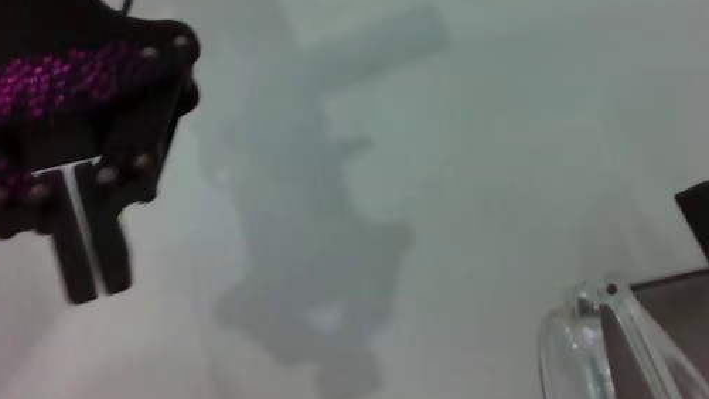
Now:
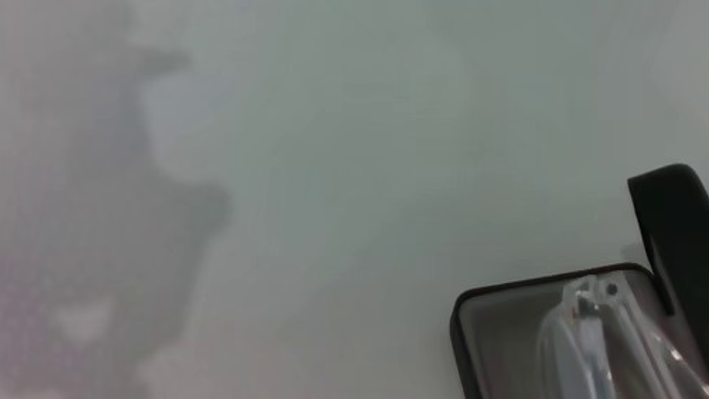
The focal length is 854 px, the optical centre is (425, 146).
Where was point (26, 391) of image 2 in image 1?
[286, 365]
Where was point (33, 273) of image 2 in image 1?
[282, 290]
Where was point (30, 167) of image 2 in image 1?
[273, 222]
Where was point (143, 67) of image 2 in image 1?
[339, 148]
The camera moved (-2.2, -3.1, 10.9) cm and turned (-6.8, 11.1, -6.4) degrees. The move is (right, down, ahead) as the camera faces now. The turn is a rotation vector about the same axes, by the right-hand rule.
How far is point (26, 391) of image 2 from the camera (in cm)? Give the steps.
Same point in image 1: (286, 365)
Lens distortion: small
Corrected for the turn = (286, 365) rotated by (6.8, -11.1, 6.4) degrees = (95, 242)
Parallax in y = 242 - 391 = -149 px
Pixels from centre = 242 - 146 = 96 px
Depth = (focal length * move down - pixels from centre * move ahead) / parallax = (854 * (-3.1) - 96 * 10.9) / (-149) = (-2647.4 - 1046.4) / (-149) = -3693.8 / (-149) = 24.8 cm
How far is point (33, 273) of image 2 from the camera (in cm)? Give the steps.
Same point in image 1: (282, 290)
Lens distortion: small
Corrected for the turn = (282, 290) rotated by (6.8, -11.1, 6.4) degrees = (97, 165)
Parallax in y = 165 - 273 = -108 px
Pixels from centre = 165 - 146 = 19 px
Depth = (focal length * move down - pixels from centre * move ahead) / parallax = (854 * (-3.1) - 19 * 10.9) / (-108) = (-2647.4 - 207.1) / (-108) = -2854.5 / (-108) = 26.4 cm
